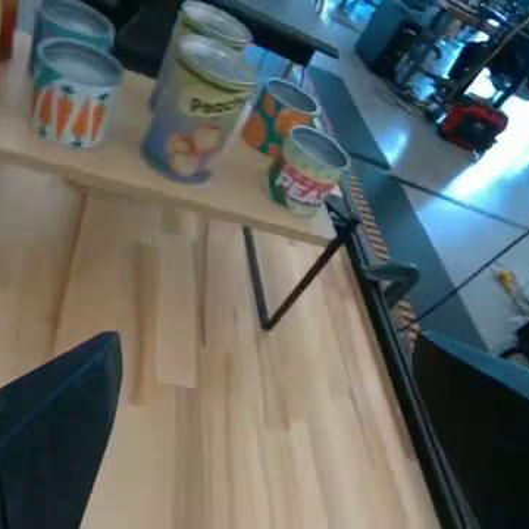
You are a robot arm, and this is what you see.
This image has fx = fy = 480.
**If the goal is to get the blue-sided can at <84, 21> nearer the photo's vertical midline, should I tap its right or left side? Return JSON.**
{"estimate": "left"}

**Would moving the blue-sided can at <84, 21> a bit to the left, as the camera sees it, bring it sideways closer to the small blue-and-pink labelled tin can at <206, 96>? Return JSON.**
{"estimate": "no"}

